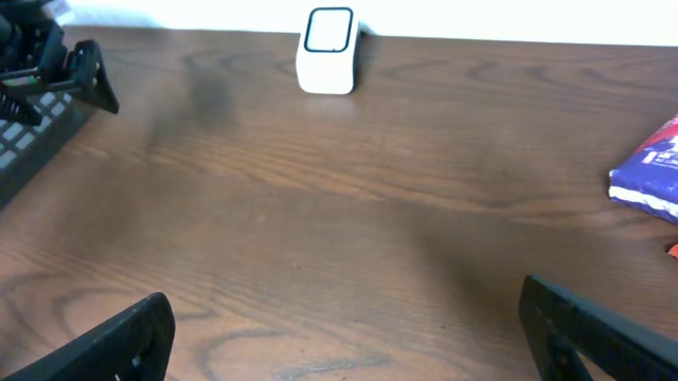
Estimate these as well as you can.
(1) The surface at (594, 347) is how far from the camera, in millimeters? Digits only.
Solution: 69
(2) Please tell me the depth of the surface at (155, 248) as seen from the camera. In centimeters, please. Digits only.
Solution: 44.7
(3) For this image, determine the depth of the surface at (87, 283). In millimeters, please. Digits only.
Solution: 432
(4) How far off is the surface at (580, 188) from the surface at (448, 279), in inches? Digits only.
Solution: 8.0
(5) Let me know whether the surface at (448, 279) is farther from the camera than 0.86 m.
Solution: No.
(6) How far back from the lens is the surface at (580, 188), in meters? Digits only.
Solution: 0.415
